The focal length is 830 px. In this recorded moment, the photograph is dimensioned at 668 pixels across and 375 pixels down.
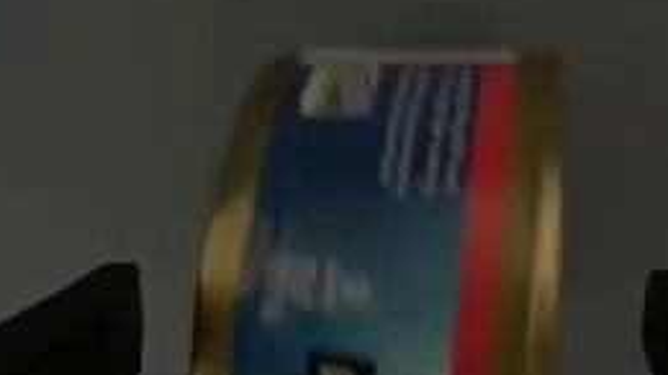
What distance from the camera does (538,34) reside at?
168mm

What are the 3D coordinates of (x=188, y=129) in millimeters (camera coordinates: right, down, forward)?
(-31, -13, 180)

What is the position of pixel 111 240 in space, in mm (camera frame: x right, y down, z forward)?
(-50, 12, 189)

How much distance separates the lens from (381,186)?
97 millimetres

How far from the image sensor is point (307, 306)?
3.77 inches

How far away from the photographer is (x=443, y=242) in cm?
9.4

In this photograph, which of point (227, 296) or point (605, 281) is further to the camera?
point (605, 281)

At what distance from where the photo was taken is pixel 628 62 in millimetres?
167

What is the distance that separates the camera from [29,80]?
181 millimetres

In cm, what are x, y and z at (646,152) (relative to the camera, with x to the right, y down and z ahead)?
(6.5, -0.7, 17.2)

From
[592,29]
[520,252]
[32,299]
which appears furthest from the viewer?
[32,299]

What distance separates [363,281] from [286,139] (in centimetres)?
2.1

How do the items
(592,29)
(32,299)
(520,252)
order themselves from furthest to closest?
(32,299), (592,29), (520,252)

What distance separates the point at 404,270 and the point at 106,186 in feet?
0.358

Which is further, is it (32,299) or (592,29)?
(32,299)

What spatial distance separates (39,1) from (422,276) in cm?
12.1

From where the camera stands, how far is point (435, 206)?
9.5cm

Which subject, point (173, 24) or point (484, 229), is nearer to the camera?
point (484, 229)

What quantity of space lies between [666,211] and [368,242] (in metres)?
0.103

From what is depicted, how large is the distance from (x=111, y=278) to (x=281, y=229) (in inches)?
0.86

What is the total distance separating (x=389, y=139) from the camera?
0.100 m

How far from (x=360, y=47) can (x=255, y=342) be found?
0.294 feet

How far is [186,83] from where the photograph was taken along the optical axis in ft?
0.583
